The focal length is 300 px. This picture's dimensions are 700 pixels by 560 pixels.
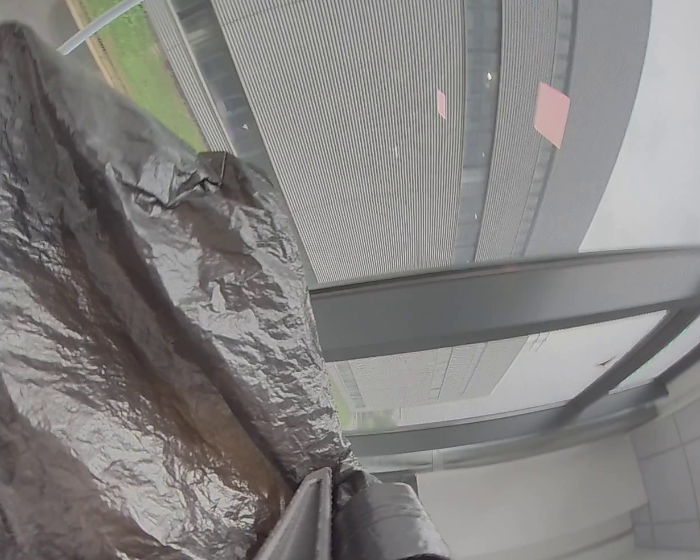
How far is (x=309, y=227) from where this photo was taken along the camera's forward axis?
560mm

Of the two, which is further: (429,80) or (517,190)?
(517,190)

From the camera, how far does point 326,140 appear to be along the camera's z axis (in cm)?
43.9

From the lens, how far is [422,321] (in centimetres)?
57.9

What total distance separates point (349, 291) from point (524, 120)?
1.558 feet

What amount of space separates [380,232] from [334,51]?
1.082ft

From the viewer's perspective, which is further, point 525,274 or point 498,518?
point 498,518

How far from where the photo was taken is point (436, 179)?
505 mm

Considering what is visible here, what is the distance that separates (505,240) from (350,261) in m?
0.343

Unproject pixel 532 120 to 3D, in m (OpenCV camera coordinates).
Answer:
(0.313, -0.281, 0.439)

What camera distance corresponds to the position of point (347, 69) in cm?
36.3

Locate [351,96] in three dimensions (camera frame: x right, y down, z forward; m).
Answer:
(0.006, -0.264, 0.392)

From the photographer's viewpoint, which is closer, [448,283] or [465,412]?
[448,283]

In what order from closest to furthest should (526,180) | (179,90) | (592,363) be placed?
(179,90), (526,180), (592,363)

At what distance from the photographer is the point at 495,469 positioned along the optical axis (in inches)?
68.97

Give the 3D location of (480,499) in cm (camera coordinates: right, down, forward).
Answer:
(96.2, 151.5, 164.1)

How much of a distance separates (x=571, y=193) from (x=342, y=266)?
1.721 feet

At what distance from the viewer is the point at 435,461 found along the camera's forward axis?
1.795 metres

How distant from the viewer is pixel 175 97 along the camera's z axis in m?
0.350

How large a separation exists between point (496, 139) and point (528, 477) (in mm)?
2398

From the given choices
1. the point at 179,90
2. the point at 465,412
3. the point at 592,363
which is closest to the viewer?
the point at 179,90

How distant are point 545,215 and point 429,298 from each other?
313 millimetres

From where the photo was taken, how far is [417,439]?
5.284 ft
